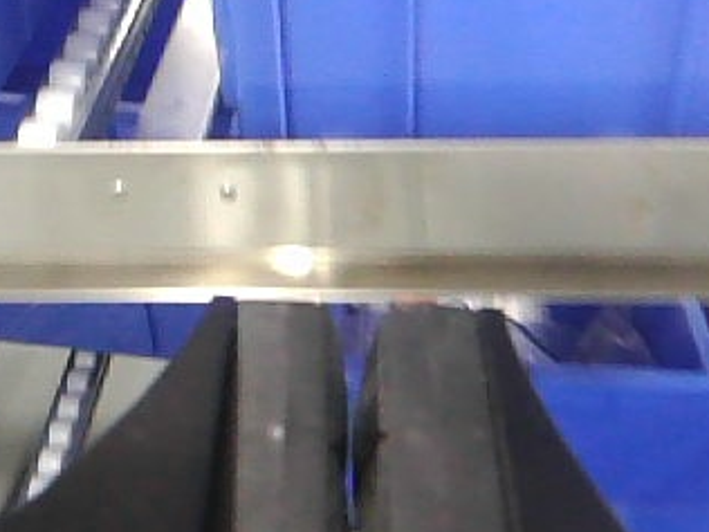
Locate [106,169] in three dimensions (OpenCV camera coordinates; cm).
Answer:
(-12.7, -4.9, 56.1)

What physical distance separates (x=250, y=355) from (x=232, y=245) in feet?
1.577

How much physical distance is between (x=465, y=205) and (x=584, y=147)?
0.219 feet

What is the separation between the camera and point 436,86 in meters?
0.559

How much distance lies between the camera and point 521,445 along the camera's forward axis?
0.097 m

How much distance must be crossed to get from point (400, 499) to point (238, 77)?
19.19 inches

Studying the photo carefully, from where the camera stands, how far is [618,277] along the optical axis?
59.7 centimetres

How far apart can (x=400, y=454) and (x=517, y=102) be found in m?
0.484

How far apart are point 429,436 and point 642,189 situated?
0.490 m

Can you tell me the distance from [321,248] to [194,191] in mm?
74

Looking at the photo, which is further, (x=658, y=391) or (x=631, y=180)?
(x=658, y=391)

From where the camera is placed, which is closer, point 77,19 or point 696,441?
point 77,19

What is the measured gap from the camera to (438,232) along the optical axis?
0.582 m

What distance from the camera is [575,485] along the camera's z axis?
0.092 meters

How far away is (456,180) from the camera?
1.853ft

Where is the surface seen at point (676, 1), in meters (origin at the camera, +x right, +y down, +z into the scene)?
(0.155, -0.127, 0.529)

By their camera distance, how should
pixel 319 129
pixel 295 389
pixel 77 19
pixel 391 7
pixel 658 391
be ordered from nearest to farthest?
pixel 295 389 < pixel 391 7 < pixel 319 129 < pixel 77 19 < pixel 658 391

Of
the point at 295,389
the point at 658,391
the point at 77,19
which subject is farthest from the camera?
the point at 658,391

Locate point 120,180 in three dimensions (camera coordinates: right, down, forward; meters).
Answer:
(-0.120, -0.044, 0.565)

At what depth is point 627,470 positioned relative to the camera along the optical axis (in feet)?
3.334

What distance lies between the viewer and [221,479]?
8.9 cm

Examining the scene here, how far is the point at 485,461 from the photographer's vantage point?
0.095 metres

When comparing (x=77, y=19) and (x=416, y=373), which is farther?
(x=77, y=19)
